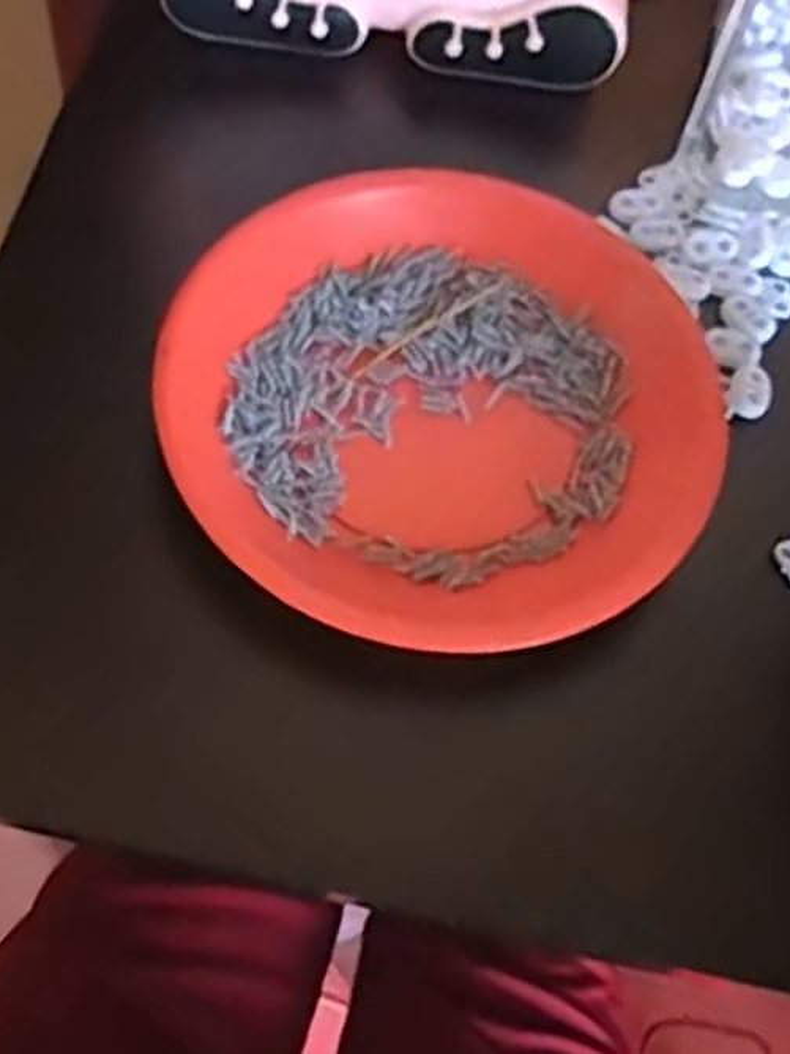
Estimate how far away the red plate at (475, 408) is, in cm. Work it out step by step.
Endpoints: (152, 415), (727, 419)
Real size ≈ 20.9 cm
Size in pixels = √((727 - 152)² + (419 - 415)²) = 575 px
Focal length ≈ 1140 px
Depth = focal length × real size / size in pixels = 1140 × 20.9 / 575 = 41.4 cm
